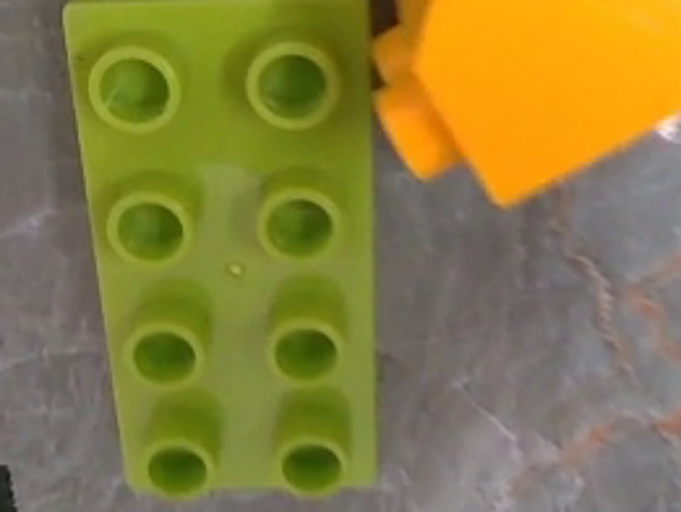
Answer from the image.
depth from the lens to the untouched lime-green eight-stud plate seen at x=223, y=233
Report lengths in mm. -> Its depth is about 116 millimeters.
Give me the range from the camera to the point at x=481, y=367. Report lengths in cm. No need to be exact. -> Close to 14 centimeters.
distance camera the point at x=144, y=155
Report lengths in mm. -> 111 millimeters or so.
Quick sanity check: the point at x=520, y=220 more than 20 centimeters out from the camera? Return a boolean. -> false
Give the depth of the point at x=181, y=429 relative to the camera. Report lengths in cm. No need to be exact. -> I'd estimate 12 centimeters.
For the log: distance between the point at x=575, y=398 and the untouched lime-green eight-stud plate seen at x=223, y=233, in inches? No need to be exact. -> The distance is about 2 inches.
